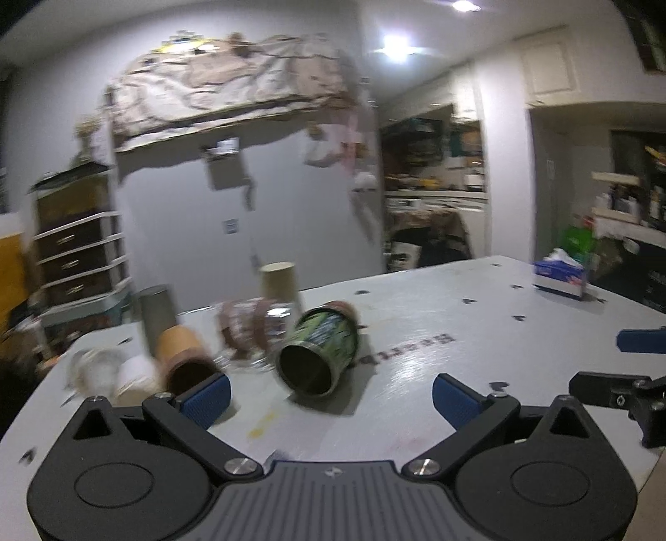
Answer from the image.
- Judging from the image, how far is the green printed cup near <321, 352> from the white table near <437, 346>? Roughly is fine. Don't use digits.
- Twenty centimetres
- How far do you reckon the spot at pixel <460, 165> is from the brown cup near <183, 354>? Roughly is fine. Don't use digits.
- Three hundred fifteen centimetres
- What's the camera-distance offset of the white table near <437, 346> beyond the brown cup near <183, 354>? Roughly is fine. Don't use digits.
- Eleven centimetres
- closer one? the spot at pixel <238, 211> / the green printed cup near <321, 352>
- The green printed cup near <321, 352>
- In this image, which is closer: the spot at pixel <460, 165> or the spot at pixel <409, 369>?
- The spot at pixel <409, 369>
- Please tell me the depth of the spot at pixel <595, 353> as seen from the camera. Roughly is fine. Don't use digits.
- Thirty-three centimetres
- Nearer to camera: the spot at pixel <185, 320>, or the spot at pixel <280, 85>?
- The spot at pixel <185, 320>
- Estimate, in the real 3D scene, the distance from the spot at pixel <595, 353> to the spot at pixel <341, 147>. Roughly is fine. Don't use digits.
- One hundred twenty-two centimetres
